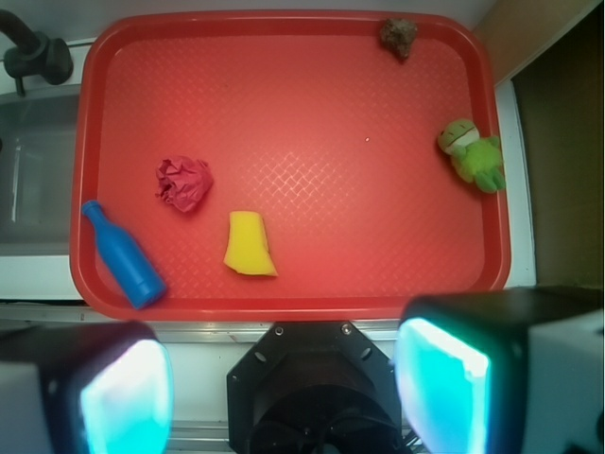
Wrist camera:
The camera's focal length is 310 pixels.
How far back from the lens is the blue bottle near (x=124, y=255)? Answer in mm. 265 millimetres
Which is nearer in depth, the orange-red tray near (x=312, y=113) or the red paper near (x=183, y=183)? the red paper
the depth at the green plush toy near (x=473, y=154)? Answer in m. 0.276 metres
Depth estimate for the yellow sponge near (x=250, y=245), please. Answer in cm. 26.5 centimetres
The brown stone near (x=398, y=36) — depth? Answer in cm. 29.8 centimetres
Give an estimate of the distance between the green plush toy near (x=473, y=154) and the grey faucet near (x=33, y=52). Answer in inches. 17.2 inches
